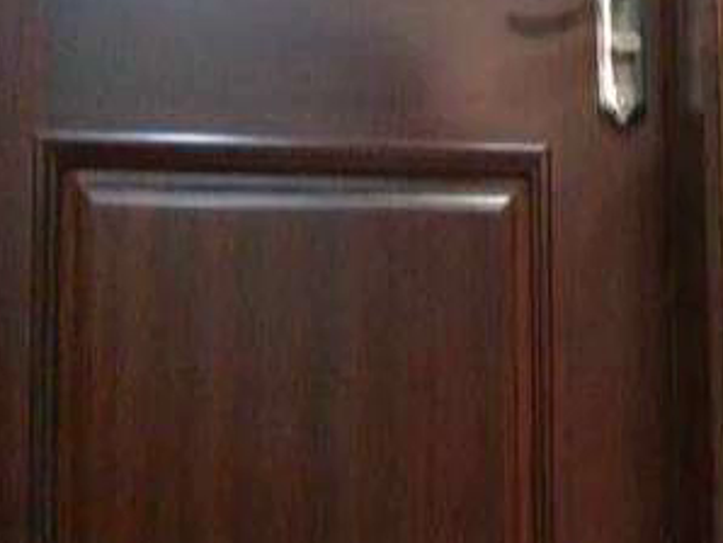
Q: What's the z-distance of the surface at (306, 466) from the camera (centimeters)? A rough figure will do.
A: Its depth is about 71 centimeters.
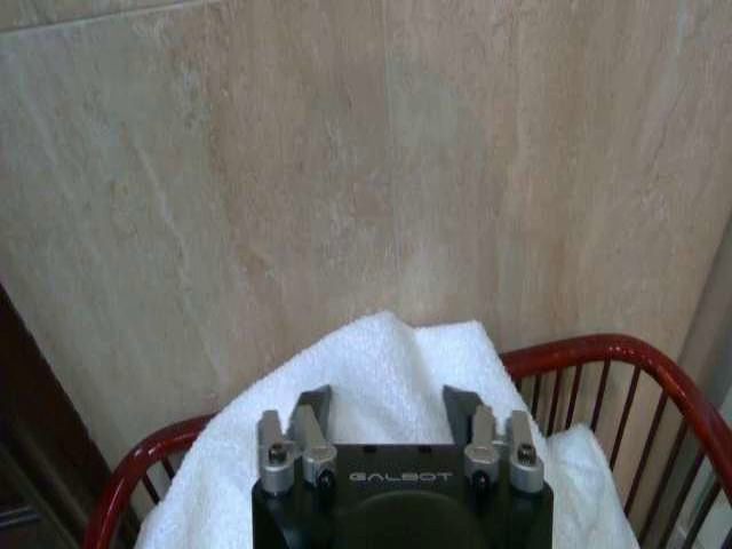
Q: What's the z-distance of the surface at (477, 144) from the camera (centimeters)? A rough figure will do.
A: Its depth is about 23 centimeters.
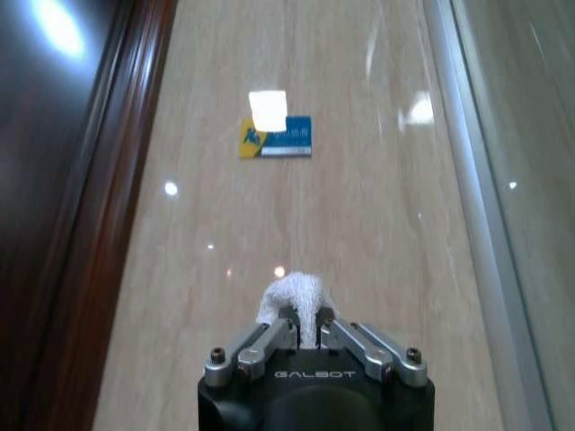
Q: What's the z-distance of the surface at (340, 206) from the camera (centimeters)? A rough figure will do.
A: Its depth is about 46 centimeters.
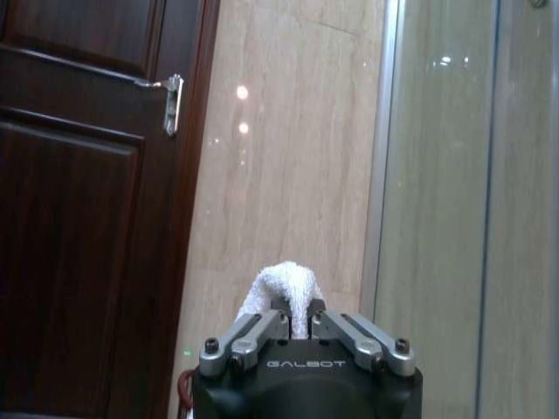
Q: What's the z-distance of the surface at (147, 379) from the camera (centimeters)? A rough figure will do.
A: Its depth is about 70 centimeters.
